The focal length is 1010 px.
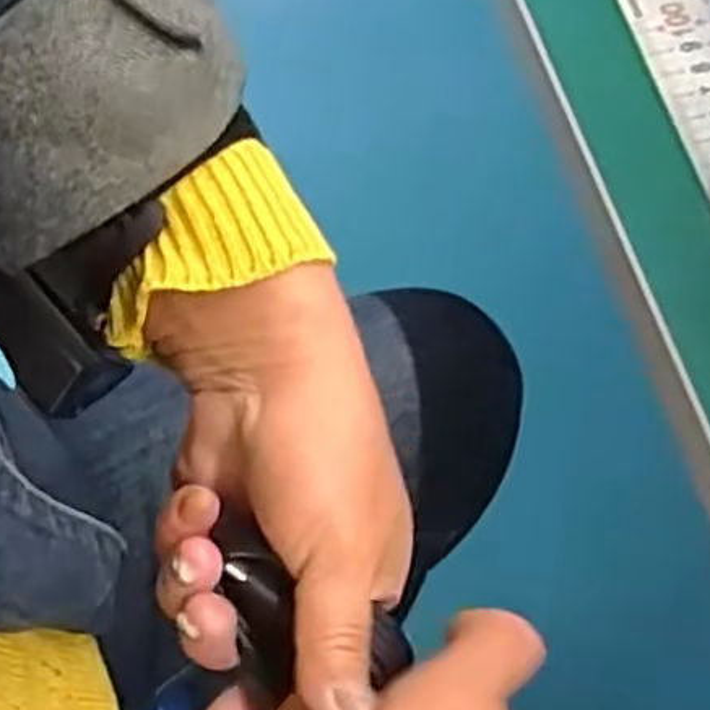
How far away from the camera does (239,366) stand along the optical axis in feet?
0.914

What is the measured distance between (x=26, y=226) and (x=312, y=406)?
3.48 inches

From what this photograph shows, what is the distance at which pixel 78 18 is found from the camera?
250 mm

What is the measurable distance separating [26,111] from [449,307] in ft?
0.974

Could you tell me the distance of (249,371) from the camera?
27.8 cm

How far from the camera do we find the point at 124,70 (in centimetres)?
25.5

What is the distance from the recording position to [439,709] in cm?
25.0

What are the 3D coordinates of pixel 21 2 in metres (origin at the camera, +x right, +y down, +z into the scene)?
(-0.080, -0.082, 0.247)

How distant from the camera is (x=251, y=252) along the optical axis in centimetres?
27.2

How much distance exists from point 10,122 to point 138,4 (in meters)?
0.043

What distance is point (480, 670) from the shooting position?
0.262 meters

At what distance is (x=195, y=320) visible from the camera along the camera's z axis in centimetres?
28.2

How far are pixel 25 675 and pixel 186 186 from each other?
138 mm

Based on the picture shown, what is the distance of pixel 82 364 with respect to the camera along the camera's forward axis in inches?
11.64

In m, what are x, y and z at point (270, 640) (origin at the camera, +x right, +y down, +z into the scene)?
(-0.025, 0.082, 0.279)

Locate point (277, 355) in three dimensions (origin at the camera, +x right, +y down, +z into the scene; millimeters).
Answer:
(-22, 1, 274)
